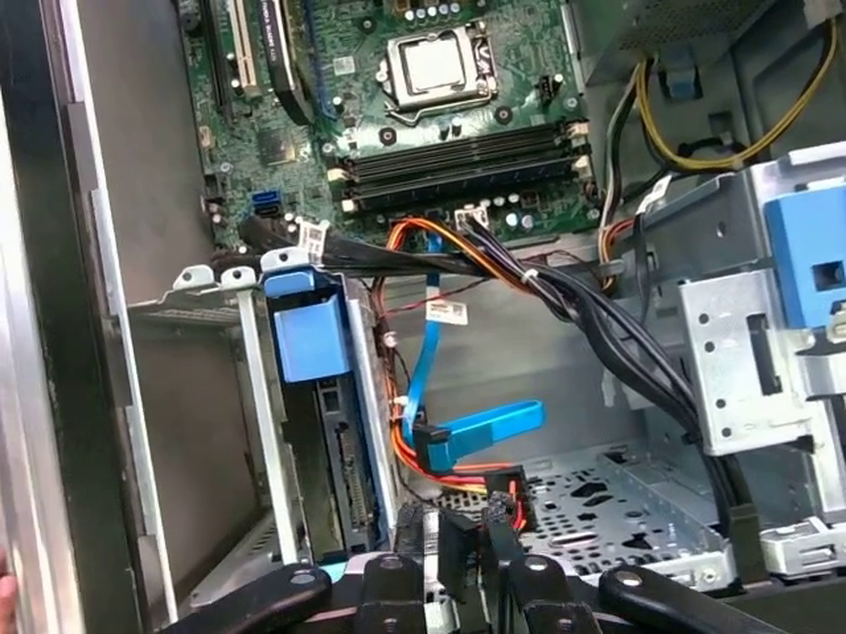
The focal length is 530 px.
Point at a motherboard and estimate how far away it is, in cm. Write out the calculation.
Position in the image: (360, 115)
Edge pixels: (197, 124), (586, 119)
Apparent size = √((586 − 197)² + (124 − 119)²) = 389 px
Real size ≈ 24.7 cm
Distance from the camera = focal length × real size ÷ apparent size = 530 × 24.7 ÷ 389 = 33.7 cm
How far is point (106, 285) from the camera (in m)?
0.180
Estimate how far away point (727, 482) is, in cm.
19.9
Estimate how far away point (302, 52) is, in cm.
28.2
